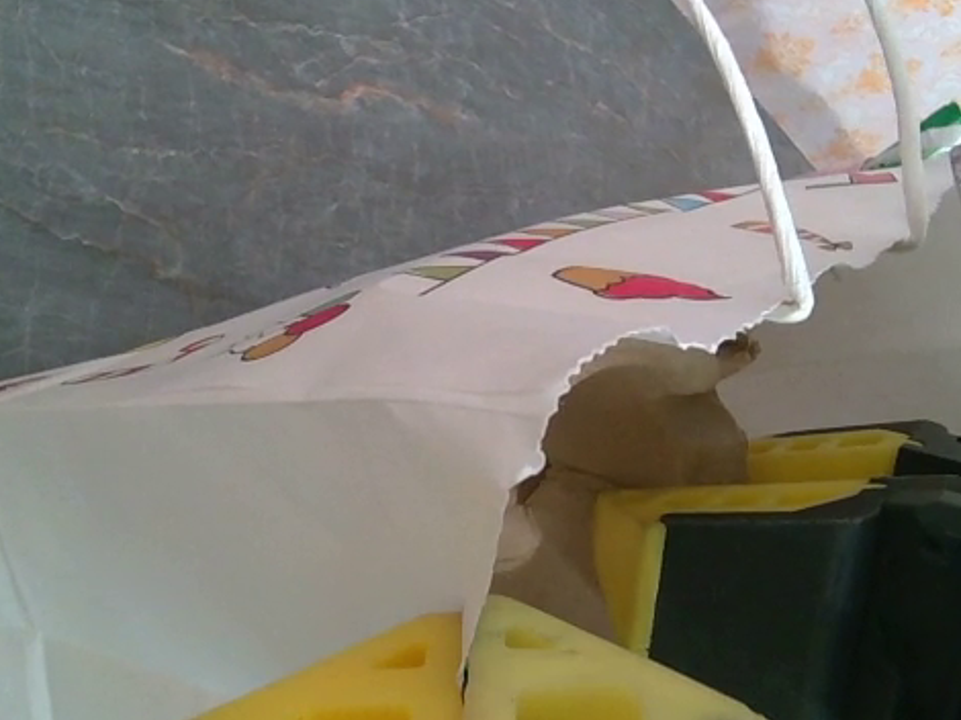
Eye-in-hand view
| gripper advance to level with the brown pulp cup carrier at x=667, y=430 | 7.9cm |
| gripper advance to level with the white paper bag at x=213, y=467 | 3.9cm |
| end effector lateral offset to the brown pulp cup carrier at x=667, y=430 | right: 4.0cm |
